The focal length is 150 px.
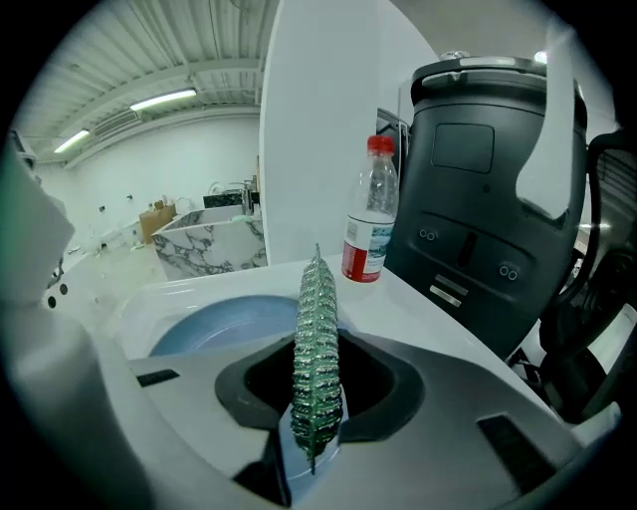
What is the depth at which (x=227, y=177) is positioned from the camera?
285.5 cm

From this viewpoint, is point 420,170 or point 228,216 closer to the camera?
point 420,170

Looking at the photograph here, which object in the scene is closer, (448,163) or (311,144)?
(311,144)

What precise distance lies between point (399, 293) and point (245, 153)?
3.92 meters

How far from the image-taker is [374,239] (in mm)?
179

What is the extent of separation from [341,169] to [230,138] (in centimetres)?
385.9

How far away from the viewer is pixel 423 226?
383mm

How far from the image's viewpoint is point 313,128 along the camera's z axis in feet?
0.76

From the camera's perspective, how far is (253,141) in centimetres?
270.9

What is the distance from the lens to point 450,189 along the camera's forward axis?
293 mm

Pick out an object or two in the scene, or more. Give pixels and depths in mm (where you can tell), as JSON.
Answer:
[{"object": "plate", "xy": [209, 324], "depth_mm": 155}, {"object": "green mesh scrubber", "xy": [317, 339]}, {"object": "black machine", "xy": [487, 179]}]

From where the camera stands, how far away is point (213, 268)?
55.3 centimetres

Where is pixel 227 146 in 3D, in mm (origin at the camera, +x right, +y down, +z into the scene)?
(-2066, -2427, 2564)

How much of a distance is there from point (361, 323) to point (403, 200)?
42.6cm

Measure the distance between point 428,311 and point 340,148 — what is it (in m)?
0.33

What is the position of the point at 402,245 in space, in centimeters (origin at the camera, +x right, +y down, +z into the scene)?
(27.3, -3.7, 46.4)

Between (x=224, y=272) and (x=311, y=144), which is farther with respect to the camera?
(x=224, y=272)

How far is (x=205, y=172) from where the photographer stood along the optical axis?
2.63m
